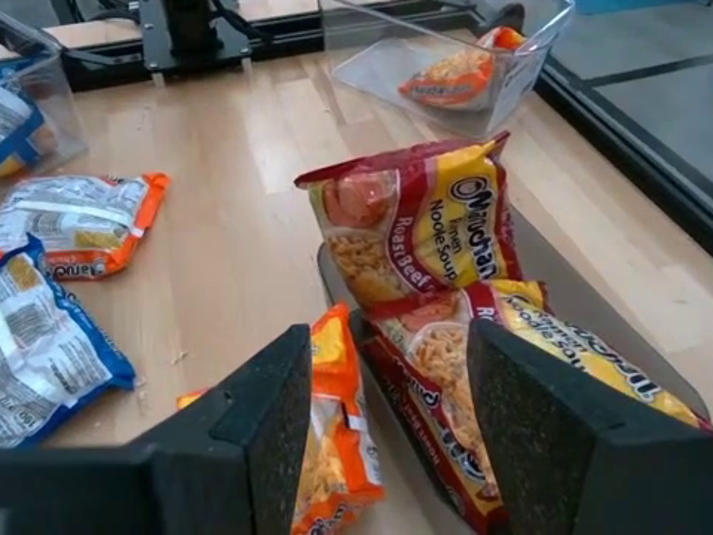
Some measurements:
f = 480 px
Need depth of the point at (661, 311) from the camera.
37.3 centimetres.
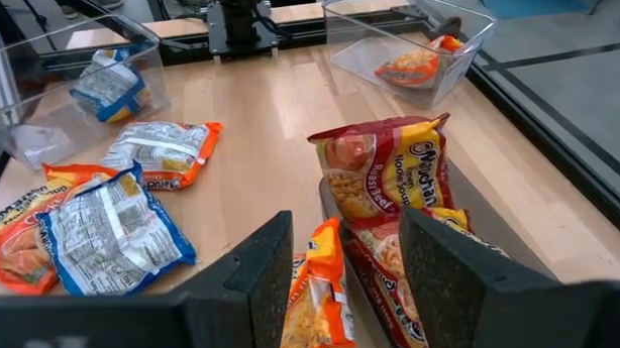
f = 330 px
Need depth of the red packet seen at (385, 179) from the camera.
29.9 centimetres.
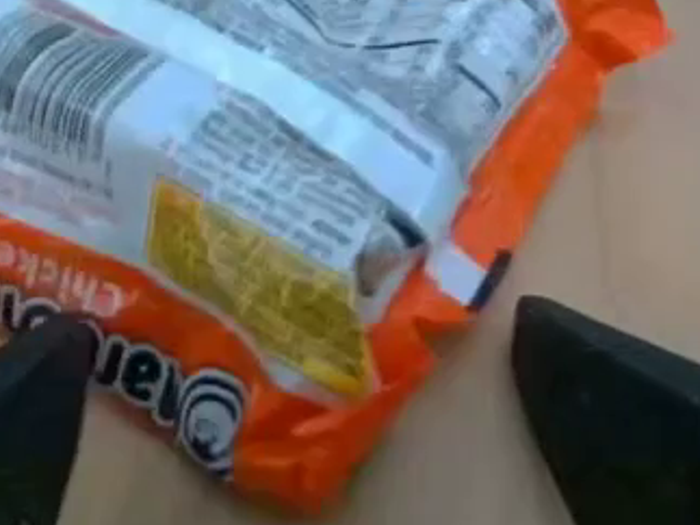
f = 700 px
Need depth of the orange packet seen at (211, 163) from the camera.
9.8 centimetres.
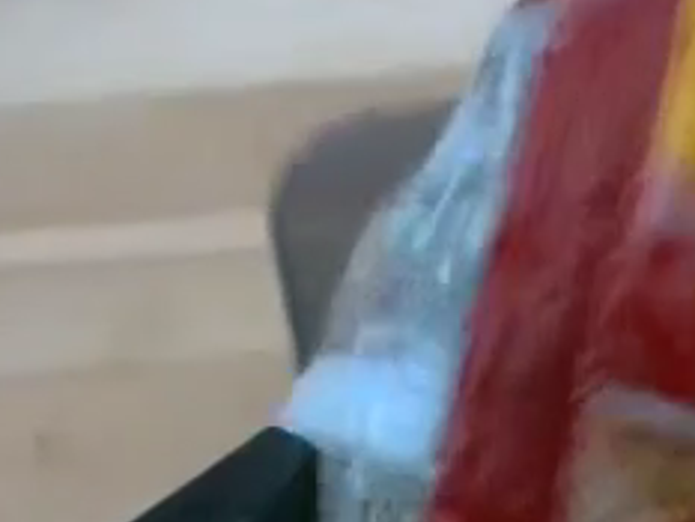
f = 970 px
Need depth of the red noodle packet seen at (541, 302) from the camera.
8.4 centimetres.
